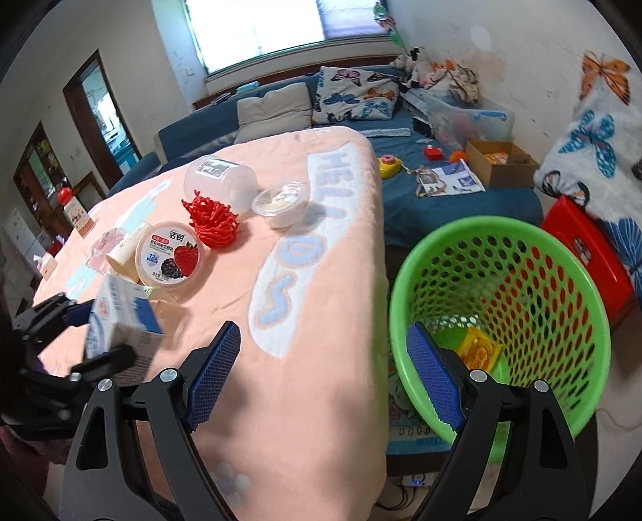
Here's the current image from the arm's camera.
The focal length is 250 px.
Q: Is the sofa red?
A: No, the sofa is blue.
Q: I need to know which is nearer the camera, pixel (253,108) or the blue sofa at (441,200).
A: The blue sofa at (441,200) is the nearer one.
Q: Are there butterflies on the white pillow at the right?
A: Yes, there are.
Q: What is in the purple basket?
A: The basket is green; it holds a yellow wrapper.
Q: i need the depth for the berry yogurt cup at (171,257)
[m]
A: I'd say 0.253 m.
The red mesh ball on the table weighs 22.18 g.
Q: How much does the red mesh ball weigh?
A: The red mesh ball weighs 22.18 g.
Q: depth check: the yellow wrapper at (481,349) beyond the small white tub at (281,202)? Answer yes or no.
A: Yes.
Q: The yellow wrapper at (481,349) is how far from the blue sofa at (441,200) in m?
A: Approximately 0.558 m.
